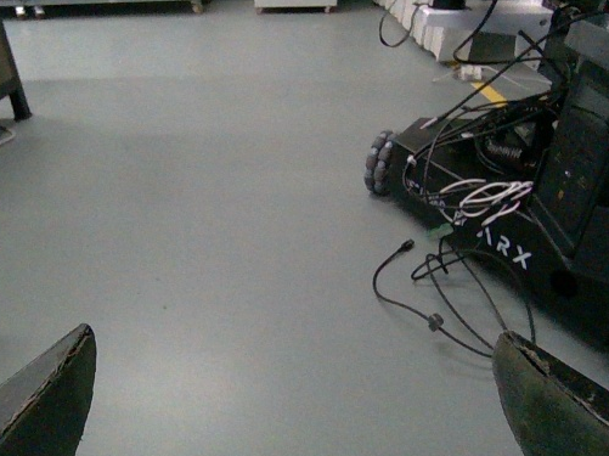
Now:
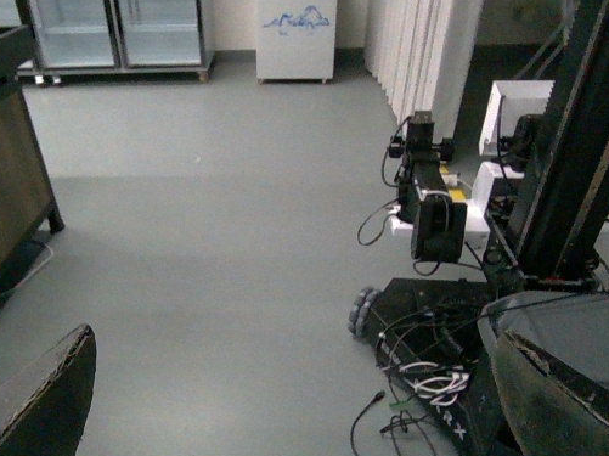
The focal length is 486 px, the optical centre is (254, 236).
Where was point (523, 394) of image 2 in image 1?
on the gripper
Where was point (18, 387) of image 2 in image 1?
on the gripper
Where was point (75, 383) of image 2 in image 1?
on the gripper
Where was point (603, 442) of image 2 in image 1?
on the gripper
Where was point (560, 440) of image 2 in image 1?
on the gripper
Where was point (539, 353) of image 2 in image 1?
on the gripper
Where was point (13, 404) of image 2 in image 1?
on the gripper
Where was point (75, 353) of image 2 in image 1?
on the gripper
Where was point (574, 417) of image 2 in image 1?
on the gripper
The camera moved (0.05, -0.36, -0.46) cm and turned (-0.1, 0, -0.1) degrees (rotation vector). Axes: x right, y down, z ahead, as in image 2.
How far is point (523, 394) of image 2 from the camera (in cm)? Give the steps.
Same point in image 1: it moves with the camera, so can't triangulate
Depth by eye ≈ 9.0 cm
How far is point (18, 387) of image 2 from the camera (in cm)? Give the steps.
Same point in image 1: it moves with the camera, so can't triangulate
Depth by eye ≈ 7.8 cm
